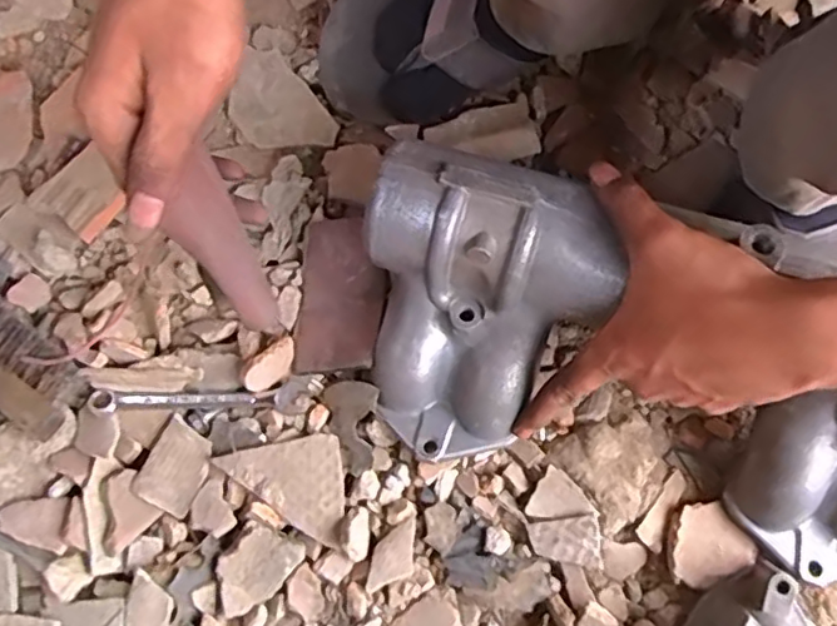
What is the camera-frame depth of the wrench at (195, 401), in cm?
41.9
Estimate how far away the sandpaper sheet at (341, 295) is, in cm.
43.8
